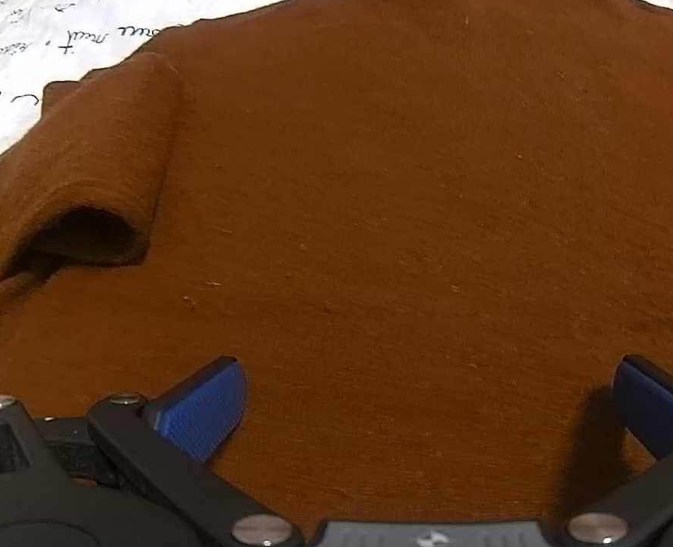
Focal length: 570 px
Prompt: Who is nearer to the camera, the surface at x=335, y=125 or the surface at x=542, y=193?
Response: surface at x=542, y=193

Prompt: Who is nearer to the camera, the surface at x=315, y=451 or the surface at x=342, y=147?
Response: surface at x=315, y=451

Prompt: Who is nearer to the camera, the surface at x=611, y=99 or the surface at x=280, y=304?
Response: surface at x=280, y=304

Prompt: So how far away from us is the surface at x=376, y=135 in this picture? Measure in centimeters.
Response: 23.1

